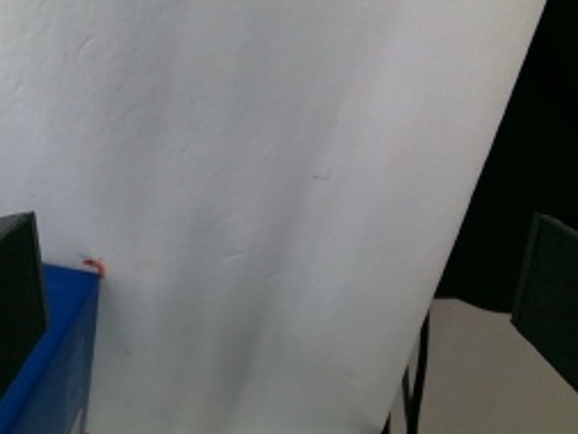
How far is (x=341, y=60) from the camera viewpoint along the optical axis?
18.3cm

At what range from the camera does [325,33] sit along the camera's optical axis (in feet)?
0.589

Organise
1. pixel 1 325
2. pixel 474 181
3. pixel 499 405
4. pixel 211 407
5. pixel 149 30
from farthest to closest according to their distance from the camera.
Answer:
1. pixel 499 405
2. pixel 211 407
3. pixel 474 181
4. pixel 149 30
5. pixel 1 325

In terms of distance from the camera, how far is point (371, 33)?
18.1cm

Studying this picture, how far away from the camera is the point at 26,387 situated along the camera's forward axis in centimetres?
13.7

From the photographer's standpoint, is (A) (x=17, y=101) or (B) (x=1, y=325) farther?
(A) (x=17, y=101)

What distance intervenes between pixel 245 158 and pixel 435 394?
0.970 metres

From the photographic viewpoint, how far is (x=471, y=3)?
7.12 inches

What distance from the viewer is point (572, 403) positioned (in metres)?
1.053

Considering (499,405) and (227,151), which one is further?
(499,405)

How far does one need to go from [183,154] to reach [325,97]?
0.190 ft

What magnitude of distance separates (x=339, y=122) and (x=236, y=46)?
4.7 cm

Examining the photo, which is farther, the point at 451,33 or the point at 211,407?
the point at 211,407

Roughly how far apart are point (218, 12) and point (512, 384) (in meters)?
1.053

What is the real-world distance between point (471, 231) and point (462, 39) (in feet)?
0.506

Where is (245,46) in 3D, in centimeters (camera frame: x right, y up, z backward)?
(-1.6, 6.1, -17.8)

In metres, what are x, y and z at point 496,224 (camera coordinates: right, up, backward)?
(0.123, -0.005, -0.311)

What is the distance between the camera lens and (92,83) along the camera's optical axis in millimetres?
177

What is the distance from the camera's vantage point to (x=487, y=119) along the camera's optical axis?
0.645 ft

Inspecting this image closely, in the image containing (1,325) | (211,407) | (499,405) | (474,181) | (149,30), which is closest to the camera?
(1,325)

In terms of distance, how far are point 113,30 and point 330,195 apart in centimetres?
10.2

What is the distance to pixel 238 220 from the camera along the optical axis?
7.95 inches

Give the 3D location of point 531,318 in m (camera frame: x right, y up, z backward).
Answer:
(0.046, -0.020, -0.101)
